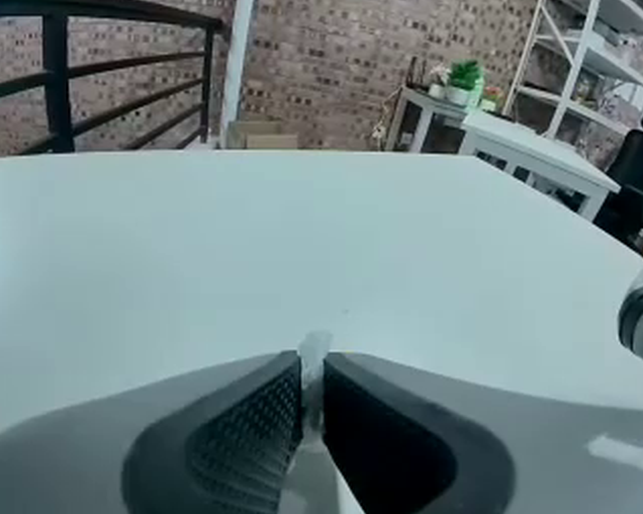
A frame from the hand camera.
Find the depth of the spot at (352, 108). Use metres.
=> 2.35
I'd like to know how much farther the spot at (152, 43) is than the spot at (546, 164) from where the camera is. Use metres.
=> 0.92
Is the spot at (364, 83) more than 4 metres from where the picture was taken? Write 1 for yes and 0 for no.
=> 0
